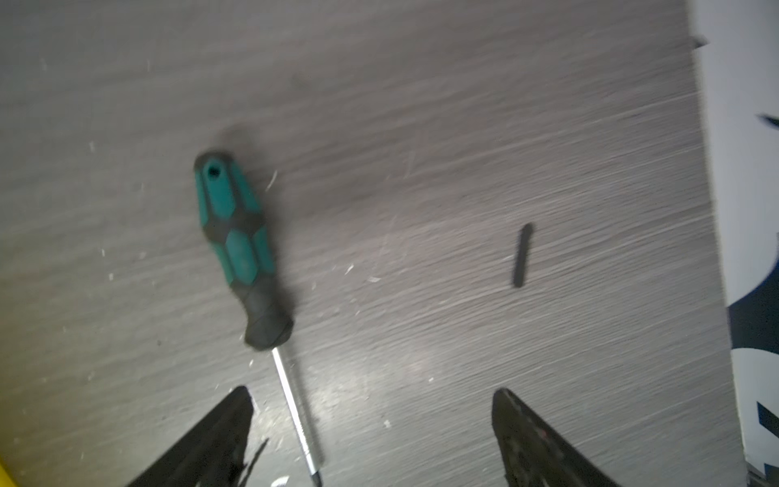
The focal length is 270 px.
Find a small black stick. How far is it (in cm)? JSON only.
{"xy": [523, 254], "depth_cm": 19.4}
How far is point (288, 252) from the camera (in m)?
0.17
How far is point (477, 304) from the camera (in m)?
0.19
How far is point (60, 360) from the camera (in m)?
0.17
